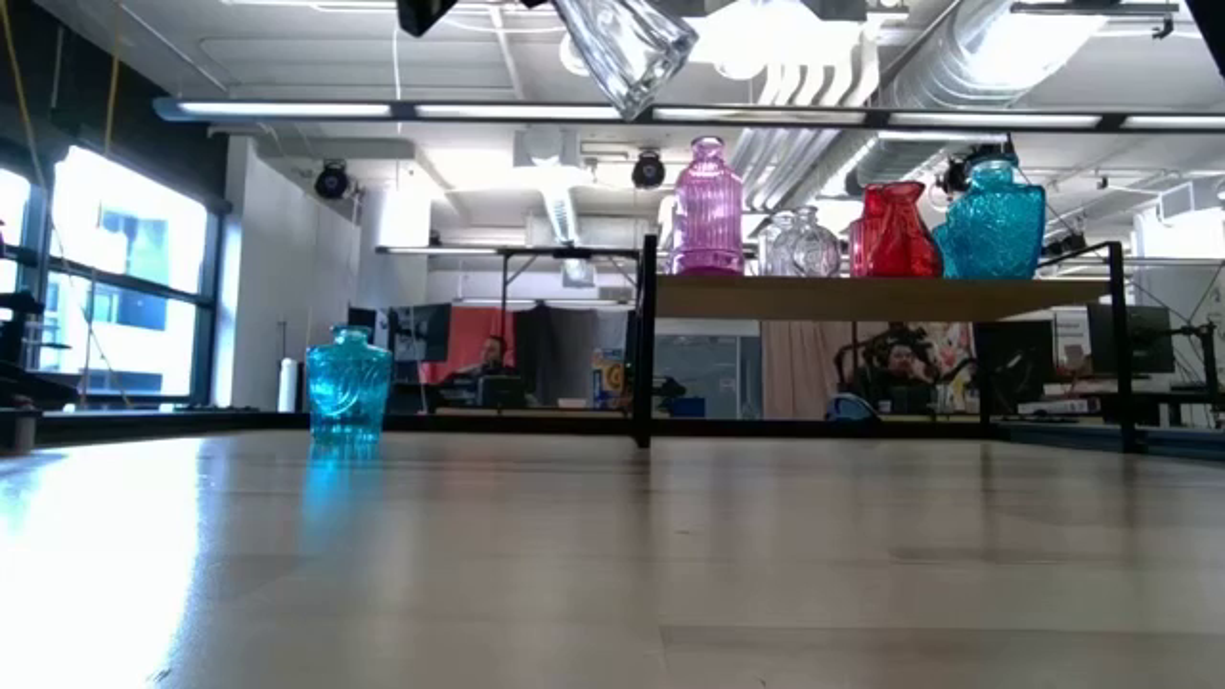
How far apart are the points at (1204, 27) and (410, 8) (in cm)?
51.4
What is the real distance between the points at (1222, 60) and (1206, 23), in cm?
2.5
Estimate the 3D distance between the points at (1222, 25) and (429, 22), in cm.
51.6
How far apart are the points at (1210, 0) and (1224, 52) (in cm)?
3.2
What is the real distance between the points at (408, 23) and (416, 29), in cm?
0.6
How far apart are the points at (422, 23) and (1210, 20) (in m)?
0.512
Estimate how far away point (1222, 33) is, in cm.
38.2
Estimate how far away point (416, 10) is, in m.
0.437
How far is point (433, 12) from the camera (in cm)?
46.4
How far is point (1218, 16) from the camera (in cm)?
38.0
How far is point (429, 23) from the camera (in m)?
0.463
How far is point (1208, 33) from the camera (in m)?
0.388
